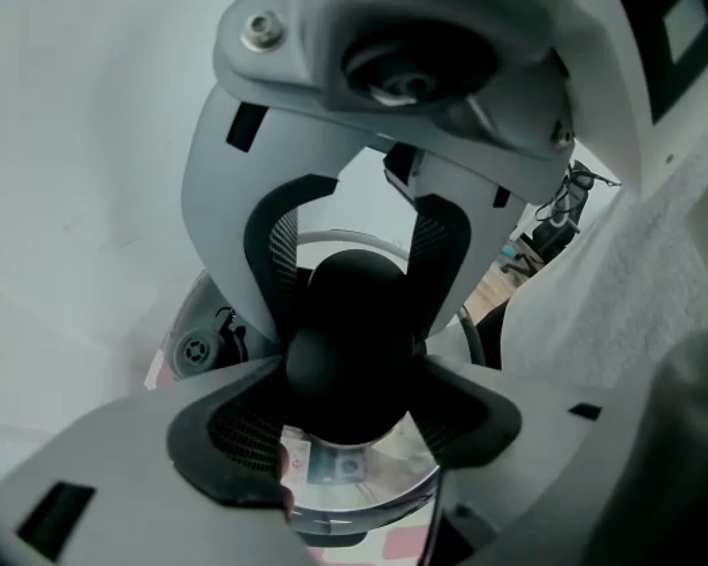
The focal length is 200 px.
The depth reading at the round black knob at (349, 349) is 8.6 cm.
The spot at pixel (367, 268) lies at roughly 10.9 cm from the camera.
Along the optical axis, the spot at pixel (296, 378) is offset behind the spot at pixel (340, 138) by 3.2 cm.
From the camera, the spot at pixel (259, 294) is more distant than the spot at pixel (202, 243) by 2.0 cm.
